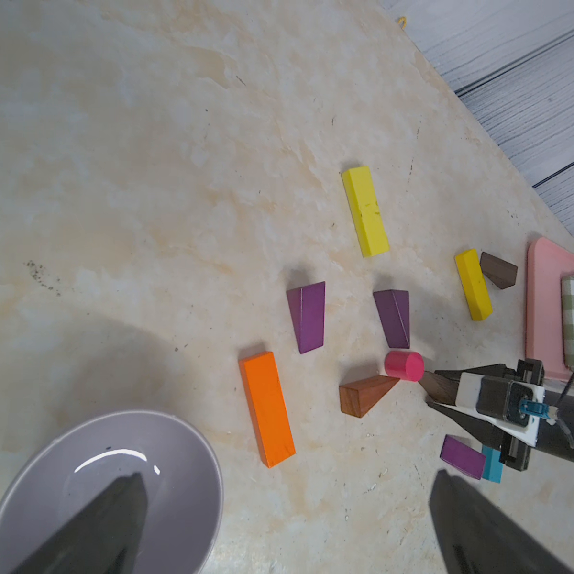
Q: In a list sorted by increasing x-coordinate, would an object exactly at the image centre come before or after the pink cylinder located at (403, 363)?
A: before
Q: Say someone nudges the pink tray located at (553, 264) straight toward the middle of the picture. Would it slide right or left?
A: left
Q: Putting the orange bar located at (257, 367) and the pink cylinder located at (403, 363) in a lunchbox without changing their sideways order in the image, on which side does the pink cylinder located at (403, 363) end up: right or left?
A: right
